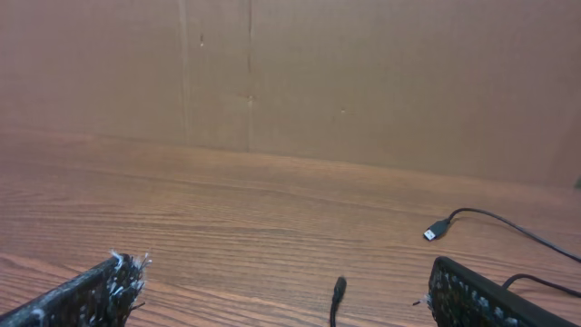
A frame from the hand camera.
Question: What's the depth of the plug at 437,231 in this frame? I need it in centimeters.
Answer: 41.2

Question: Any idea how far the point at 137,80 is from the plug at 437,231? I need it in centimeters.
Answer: 64.8

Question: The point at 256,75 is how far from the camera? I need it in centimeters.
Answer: 59.6

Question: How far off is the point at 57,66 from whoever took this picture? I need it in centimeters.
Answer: 66.0

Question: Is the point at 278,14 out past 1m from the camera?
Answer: No.

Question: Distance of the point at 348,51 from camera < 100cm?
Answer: Yes.

